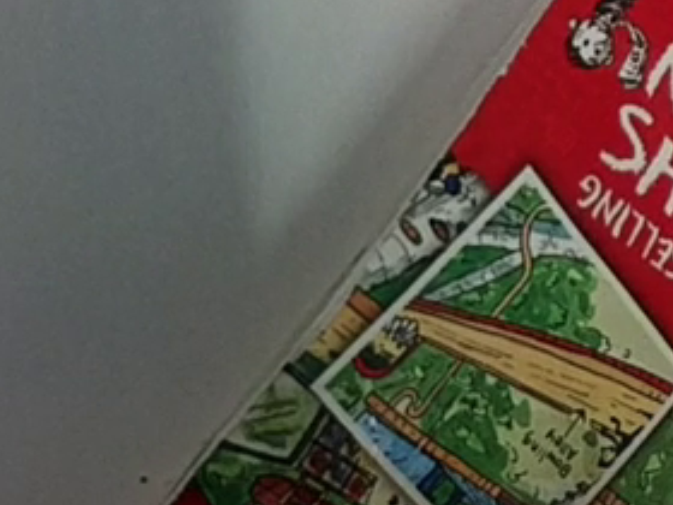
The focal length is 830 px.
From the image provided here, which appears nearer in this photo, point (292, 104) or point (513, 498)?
point (513, 498)

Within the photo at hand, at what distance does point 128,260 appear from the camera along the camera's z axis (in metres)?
0.112

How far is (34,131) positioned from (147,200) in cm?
2.0

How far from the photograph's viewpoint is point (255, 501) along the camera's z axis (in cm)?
9.1

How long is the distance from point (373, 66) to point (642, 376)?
0.194ft

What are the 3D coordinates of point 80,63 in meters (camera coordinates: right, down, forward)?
(-0.037, -0.027, 0.115)

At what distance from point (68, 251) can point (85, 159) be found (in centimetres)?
1.3

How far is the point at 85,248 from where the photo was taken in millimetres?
111

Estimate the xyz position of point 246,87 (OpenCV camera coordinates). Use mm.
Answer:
(-13, -24, 118)

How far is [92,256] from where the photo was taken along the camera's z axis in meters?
0.111

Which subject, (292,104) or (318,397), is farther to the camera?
(292,104)

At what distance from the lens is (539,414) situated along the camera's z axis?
0.323ft

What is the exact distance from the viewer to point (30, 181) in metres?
0.111

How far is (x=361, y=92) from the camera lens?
0.397ft

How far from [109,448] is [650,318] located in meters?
0.074

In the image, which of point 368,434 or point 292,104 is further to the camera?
point 292,104

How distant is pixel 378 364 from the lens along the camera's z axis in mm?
95

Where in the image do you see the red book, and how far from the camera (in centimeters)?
(606, 352), 10.1 centimeters
